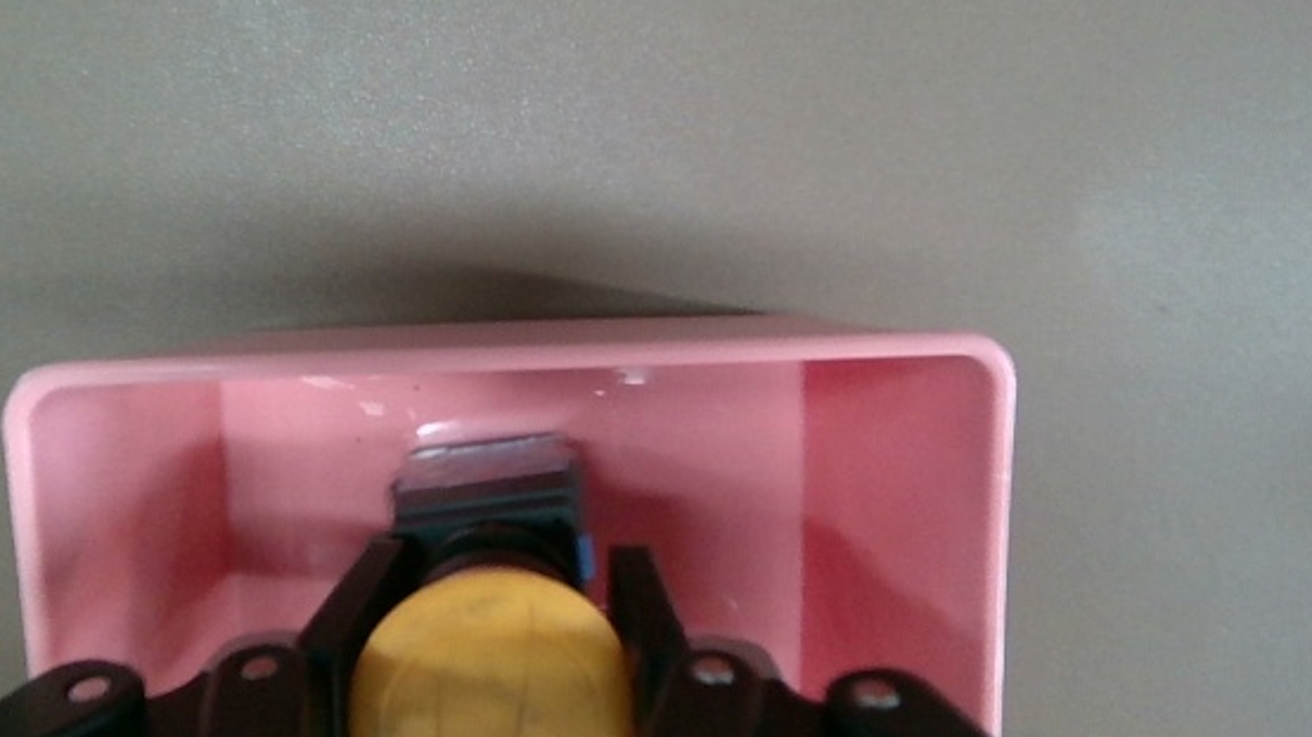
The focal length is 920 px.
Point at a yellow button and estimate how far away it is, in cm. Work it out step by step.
Position in the image: (491, 693)
Edges: (354, 699), (628, 699)
Size in the image = 628 - 354 = 274 px
Physical size ≈ 3.7 cm
Depth = focal length · physical size / size in the image = 920 · 3.7 / 274 = 12.4 cm
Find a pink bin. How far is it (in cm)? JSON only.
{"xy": [813, 475], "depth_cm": 20.3}
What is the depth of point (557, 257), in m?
0.20
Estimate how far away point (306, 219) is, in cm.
19.3
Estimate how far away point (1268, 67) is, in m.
0.21
